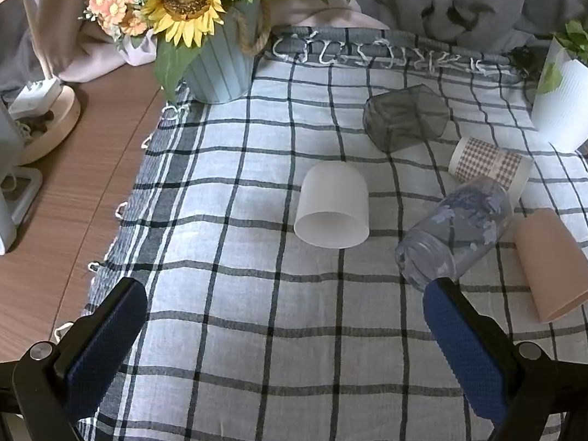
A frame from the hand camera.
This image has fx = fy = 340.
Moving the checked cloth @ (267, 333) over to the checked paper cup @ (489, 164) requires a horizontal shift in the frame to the right.
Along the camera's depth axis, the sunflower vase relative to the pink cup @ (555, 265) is farther.
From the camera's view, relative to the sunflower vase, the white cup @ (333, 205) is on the right.
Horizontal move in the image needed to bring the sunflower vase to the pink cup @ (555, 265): right.
